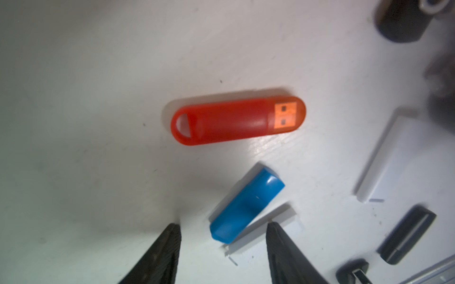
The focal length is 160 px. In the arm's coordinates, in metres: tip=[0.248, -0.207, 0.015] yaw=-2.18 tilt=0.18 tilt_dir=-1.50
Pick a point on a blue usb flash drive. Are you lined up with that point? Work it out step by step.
Blue usb flash drive: at (263, 188)
Spot straight below the gripper: (225, 227)
Offset right in the image ≈ 0.022 m
Offset up in the image ≈ 0.025 m
Image right, in the arm's axes = (cos(yaw), sin(yaw)) = (cos(-2.18), sin(-2.18)) = (-0.572, -0.820)
Image up, in the arm's axes = (-sin(yaw), cos(yaw)) = (0.820, -0.572)
Move = offset right × image right + offset up × image up = 0.022 × (-0.572, -0.820) + 0.025 × (0.820, -0.572) = (0.008, -0.032) m
New position = tip + move = (0.248, -0.207) + (0.008, -0.032) = (0.256, -0.239) m
Distance to move = √(0.008² + (-0.032)²) = 0.033 m
Lined up (within 0.02 m)? 0.033 ≥ 0.02, so no
